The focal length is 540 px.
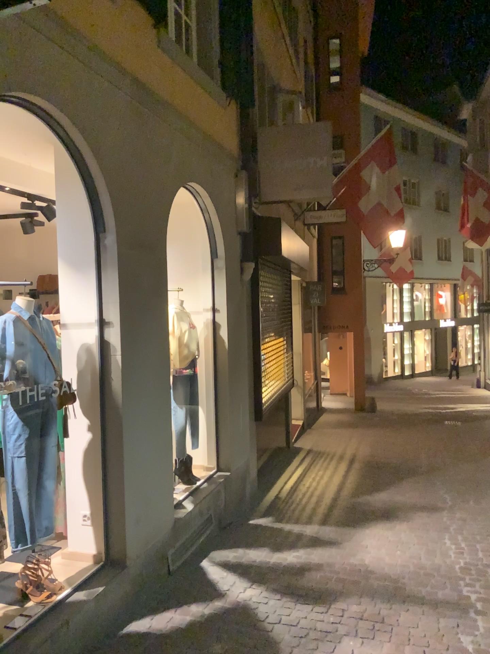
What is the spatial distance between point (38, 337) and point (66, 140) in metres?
1.08

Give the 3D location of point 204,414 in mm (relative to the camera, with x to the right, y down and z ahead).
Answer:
(-366, 864, 4996)

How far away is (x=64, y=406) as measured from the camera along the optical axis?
3.10 metres

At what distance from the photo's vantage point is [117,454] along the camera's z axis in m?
3.39

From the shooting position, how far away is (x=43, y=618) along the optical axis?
274 cm

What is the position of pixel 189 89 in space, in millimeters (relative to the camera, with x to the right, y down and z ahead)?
(-455, -1901, 4484)

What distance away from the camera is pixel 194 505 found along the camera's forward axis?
14.6ft

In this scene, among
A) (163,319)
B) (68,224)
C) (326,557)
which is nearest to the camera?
(68,224)

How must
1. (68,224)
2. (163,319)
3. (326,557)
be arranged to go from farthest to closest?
(326,557)
(163,319)
(68,224)

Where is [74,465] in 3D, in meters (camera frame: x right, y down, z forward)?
(-1.02, 0.87, 3.27)

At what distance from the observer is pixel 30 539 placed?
9.63 feet

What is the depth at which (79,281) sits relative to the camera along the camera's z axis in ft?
11.0

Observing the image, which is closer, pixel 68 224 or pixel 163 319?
pixel 68 224

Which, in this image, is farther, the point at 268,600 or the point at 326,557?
the point at 326,557

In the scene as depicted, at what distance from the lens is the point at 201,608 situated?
3.28m

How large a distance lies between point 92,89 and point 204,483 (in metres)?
3.26

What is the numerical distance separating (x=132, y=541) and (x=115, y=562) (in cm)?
16

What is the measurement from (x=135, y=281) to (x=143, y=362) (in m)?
0.53

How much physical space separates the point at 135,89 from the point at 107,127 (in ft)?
1.57

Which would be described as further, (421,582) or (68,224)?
(421,582)

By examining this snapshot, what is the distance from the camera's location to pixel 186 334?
4.84 meters

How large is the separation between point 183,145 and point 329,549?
11.1 feet

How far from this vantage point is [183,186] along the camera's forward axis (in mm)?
4336
